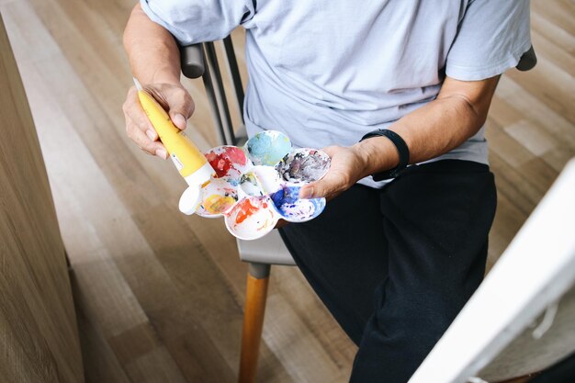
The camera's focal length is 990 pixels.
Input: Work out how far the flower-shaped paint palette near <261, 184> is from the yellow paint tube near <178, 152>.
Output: Around 12.7 cm, point to point.
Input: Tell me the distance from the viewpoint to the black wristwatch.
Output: Looks like 118.6 cm.
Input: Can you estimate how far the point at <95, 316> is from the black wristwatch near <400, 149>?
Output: Somewhere around 65.1 cm.
